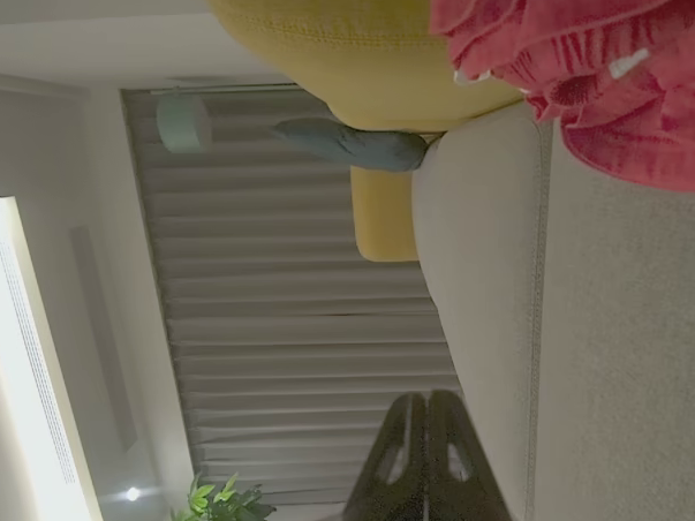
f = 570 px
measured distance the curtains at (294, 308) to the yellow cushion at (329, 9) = 3.6 metres
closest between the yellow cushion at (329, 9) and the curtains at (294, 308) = The yellow cushion
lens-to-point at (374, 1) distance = 0.5 metres
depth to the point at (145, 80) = 3.6 metres
